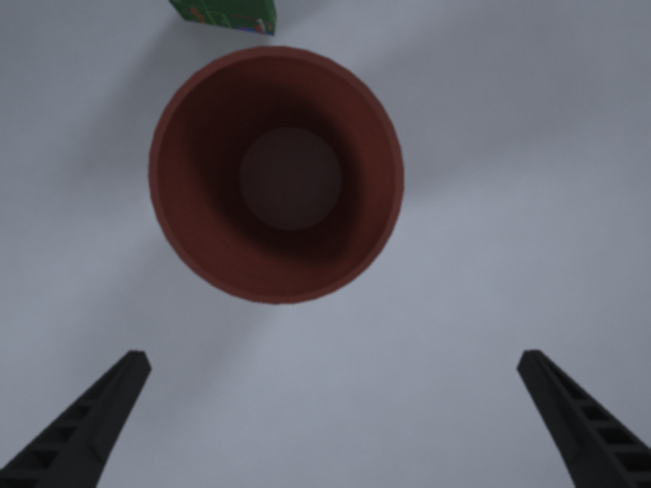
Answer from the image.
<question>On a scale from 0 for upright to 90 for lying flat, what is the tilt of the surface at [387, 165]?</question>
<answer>About 10°</answer>
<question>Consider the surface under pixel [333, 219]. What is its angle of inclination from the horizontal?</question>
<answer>About 79°</answer>
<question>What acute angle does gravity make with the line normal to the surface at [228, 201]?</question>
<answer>About 80°</answer>
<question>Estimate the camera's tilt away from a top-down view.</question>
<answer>About 11°</answer>
